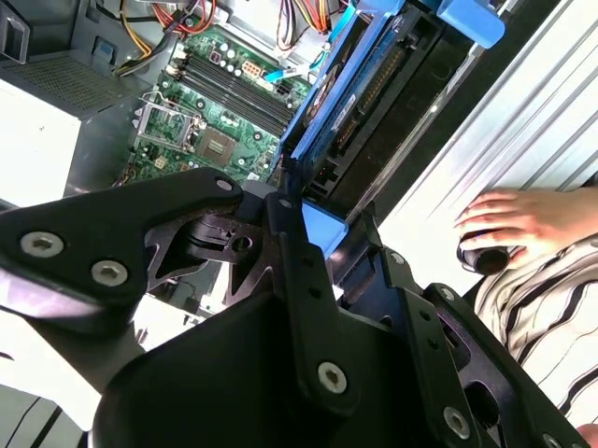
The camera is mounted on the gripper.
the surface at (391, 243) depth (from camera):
20.8 in
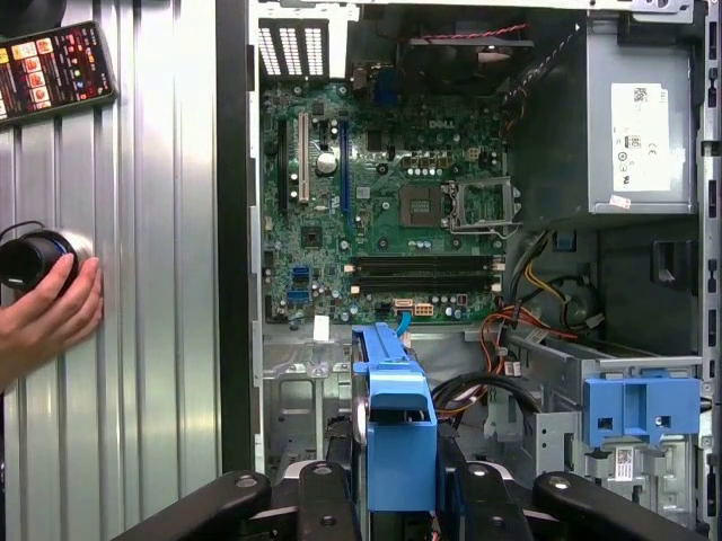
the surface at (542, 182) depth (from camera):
15.3 in
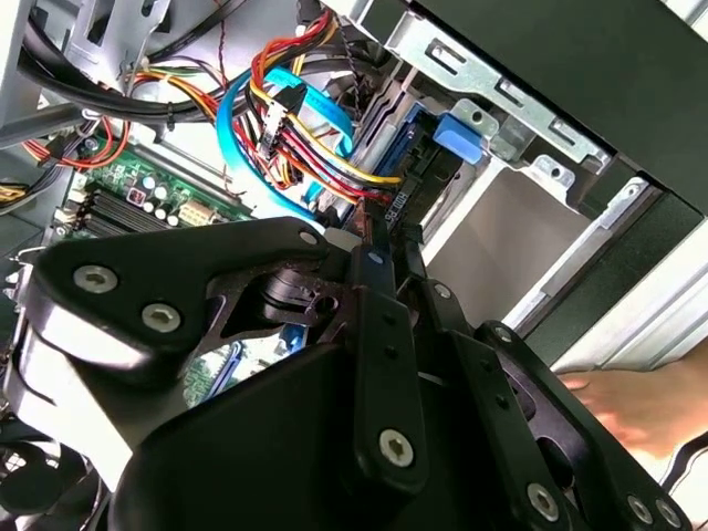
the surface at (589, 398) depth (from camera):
15.0 in
